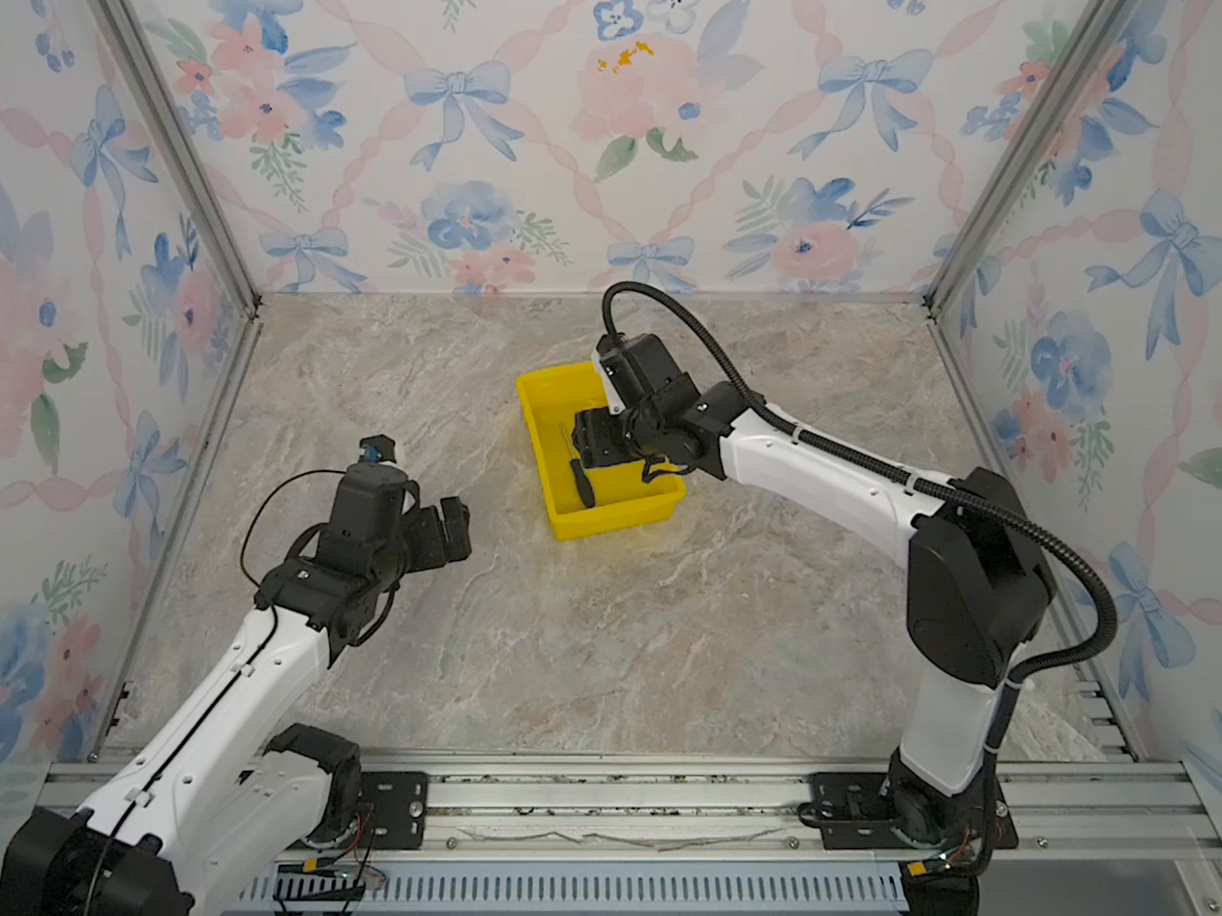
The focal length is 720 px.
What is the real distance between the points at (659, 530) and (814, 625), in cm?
21.8
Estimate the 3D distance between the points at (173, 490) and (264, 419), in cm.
16.1
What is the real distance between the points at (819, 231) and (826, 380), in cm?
24.2
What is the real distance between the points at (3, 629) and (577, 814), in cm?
60.5
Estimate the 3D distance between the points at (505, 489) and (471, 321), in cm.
32.7
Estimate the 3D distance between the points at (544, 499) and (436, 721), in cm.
28.0
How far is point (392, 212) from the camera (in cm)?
113.3
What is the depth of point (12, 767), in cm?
71.8
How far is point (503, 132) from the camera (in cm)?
102.6
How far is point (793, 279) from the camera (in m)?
1.240
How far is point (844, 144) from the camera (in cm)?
103.8
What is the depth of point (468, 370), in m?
1.132
